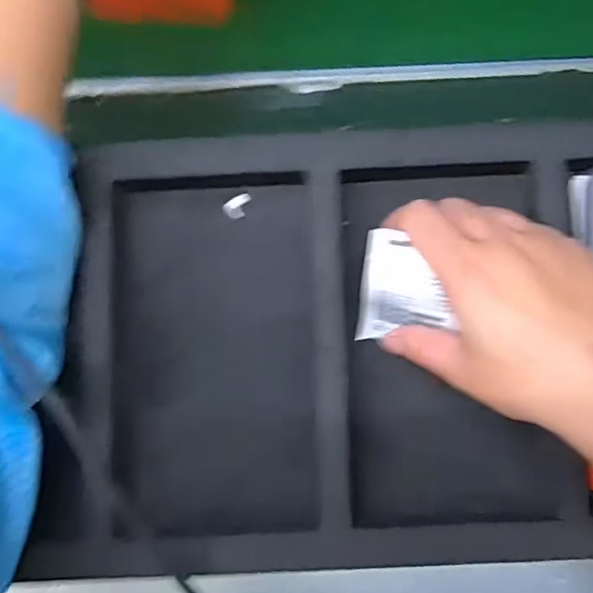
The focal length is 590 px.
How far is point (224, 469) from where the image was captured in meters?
0.320

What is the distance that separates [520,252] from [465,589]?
233 mm

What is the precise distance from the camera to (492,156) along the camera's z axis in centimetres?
30.9

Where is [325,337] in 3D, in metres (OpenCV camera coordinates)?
(0.016, 0.021, 0.298)

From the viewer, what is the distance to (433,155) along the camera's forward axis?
1.028ft

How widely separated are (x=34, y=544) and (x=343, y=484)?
0.150m

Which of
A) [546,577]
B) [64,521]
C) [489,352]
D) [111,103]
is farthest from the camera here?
[111,103]

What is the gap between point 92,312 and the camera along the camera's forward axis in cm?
31.7

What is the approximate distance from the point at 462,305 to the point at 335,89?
237 mm

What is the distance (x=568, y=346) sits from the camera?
22.0cm

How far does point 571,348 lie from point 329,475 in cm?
13.3

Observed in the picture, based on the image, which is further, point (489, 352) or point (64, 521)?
point (64, 521)

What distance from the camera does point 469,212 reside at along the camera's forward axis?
0.278m

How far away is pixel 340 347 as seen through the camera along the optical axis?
0.296m

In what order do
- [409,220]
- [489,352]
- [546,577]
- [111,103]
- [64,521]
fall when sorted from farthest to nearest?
[111,103] → [546,577] → [64,521] → [409,220] → [489,352]

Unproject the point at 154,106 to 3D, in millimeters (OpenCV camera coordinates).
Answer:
(-99, -135, 451)

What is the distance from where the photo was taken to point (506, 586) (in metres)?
0.353

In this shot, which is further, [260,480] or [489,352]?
[260,480]

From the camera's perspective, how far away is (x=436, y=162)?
0.313 meters

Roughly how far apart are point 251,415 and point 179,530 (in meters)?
0.068

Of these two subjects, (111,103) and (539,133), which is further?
(111,103)

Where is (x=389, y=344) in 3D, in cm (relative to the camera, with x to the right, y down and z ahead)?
(4.8, 2.5, 29.5)

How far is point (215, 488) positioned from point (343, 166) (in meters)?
0.182
